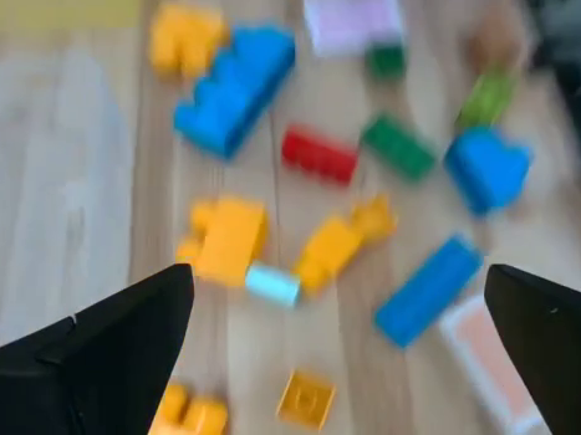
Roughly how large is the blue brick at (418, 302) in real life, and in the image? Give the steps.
Real size ≈ 9.8 cm
Edge pixels: (387, 334), (472, 247)
Apparent size = √((472 - 387)² + (334 - 247)²) = 122 px
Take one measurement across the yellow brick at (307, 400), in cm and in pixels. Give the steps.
Real size ≈ 3.2 cm
Edge pixels: (284, 392), (329, 408)
Apparent size = √((329 - 284)² + (408 - 392)²) = 48 px
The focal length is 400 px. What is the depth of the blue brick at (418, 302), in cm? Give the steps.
Depth = focal length × real size / apparent size = 400 × 9.8 / 122 = 32.1 cm
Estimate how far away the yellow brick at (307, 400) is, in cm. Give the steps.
Depth = focal length × real size / apparent size = 400 × 3.2 / 48 = 26.7 cm
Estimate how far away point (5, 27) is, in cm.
40.1
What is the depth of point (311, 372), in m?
0.298
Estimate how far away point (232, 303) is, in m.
0.314
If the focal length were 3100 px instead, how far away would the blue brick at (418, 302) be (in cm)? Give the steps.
Depth = focal length × real size / apparent size = 3100 × 9.8 / 122 = 249.0 cm
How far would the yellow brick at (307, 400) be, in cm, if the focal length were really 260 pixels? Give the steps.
Depth = focal length × real size / apparent size = 260 × 3.2 / 48 = 17.3 cm
